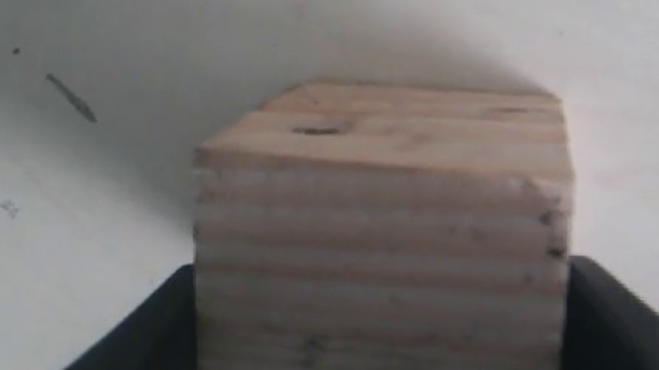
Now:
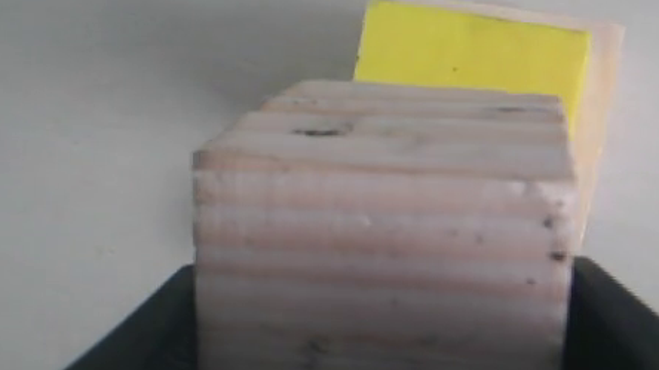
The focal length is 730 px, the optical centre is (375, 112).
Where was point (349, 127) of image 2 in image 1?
moved
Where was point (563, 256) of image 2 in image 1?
moved
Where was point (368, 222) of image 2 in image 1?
moved
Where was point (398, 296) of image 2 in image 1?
moved
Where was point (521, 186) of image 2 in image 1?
moved
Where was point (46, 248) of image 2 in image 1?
out of view
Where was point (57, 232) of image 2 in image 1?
out of view
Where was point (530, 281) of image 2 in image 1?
moved
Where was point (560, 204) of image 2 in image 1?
moved
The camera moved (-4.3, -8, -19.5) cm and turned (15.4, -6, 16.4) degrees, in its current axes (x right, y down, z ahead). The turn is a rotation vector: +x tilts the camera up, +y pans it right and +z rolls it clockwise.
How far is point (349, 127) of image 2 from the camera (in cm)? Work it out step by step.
Same point in image 1: it moved, so can't triangulate
Depth ≈ 10.6 cm
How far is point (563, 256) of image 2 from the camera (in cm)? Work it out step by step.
Same point in image 1: it moved, so can't triangulate
Depth ≈ 8.9 cm
